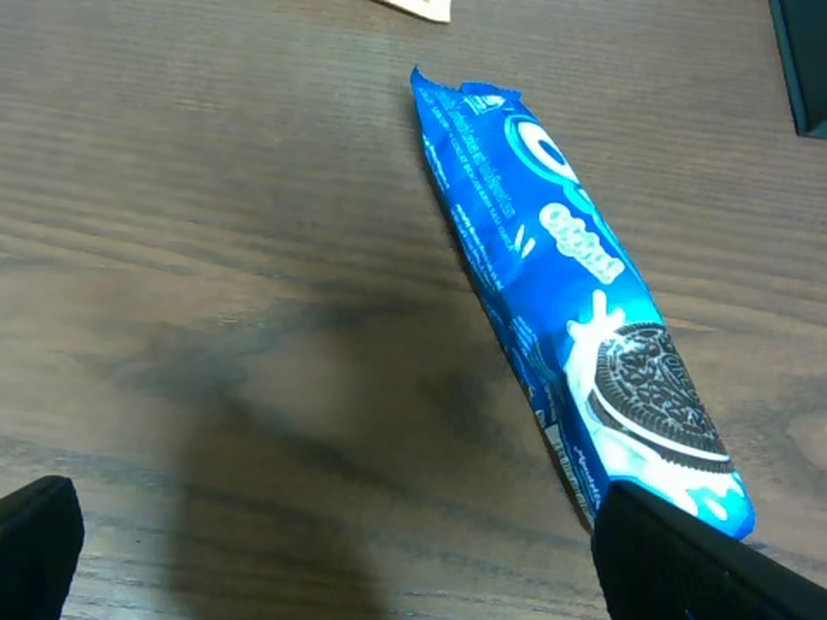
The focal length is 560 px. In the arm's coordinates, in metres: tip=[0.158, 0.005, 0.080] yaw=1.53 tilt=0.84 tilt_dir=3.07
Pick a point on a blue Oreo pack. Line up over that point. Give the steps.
Blue Oreo pack: at (629, 431)
Spot straight below the gripper: (317, 520)
Error right in the image ≈ 0.085 m
Error up in the image ≈ 0.022 m
Image right, in the arm's axes = (cos(yaw), sin(yaw)) = (cos(1.53), sin(1.53)) = (0.041, 0.999)
Image up, in the arm's axes = (-sin(yaw), cos(yaw)) = (-0.999, 0.041)
Move = error right × image right + error up × image up = 0.085 × (0.041, 0.999) + 0.022 × (-0.999, 0.041) = (-0.018, 0.086) m
Goal = tip + move = (0.158, 0.005) + (-0.018, 0.086) = (0.140, 0.091) m
Distance to move = √((-0.018)² + 0.086²) = 0.088 m
Lined up already (within 0.02 m)? 0.088 ≥ 0.02, so no
